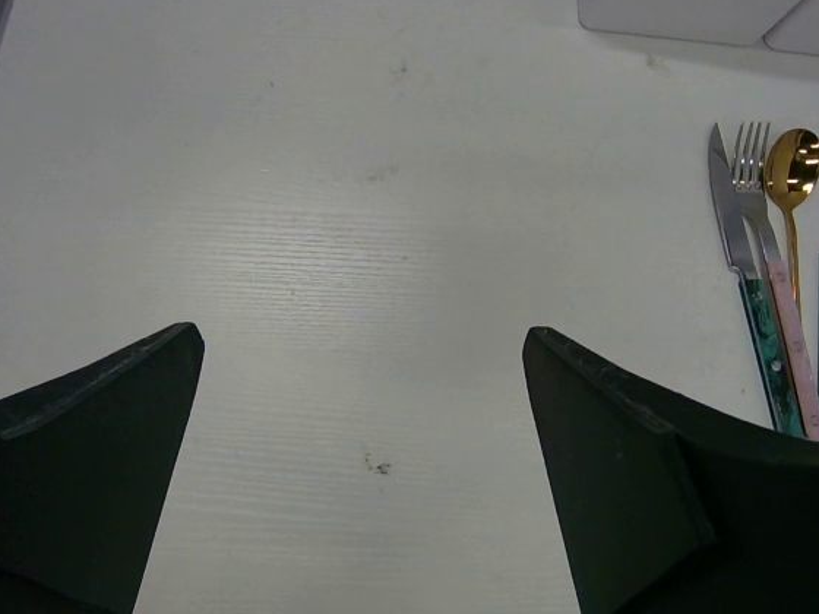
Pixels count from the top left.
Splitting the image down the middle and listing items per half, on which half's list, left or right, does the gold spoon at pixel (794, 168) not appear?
Left

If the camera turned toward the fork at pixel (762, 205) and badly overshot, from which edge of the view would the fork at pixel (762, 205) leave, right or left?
Left

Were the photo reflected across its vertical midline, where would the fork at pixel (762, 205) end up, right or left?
Left

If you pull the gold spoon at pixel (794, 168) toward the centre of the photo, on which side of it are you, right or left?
Left

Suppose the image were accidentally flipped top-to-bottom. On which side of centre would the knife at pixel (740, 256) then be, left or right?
Right

